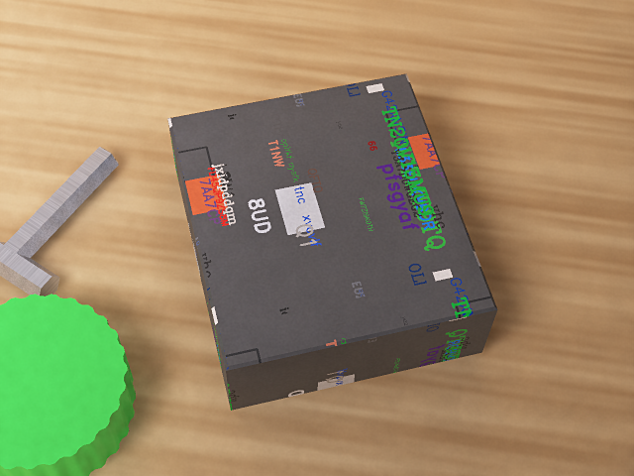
Operator: What's the depth of the hex key at <49, 223> in this frame, in centimeters?
Robot: 32.1 centimetres
Operator: What's the depth of point <313, 352> in this frame, in centimeters?
Robot: 27.9 centimetres
Operator: What's the depth of point <440, 221> in this frame, in centimeters?
Robot: 29.9 centimetres
Operator: What's the depth of the box at <327, 240> in this frame, in centimeters?
Robot: 29.5 centimetres
Operator: What's the depth of point <384, 86> in this frame, in centimeters?
Robot: 32.4 centimetres
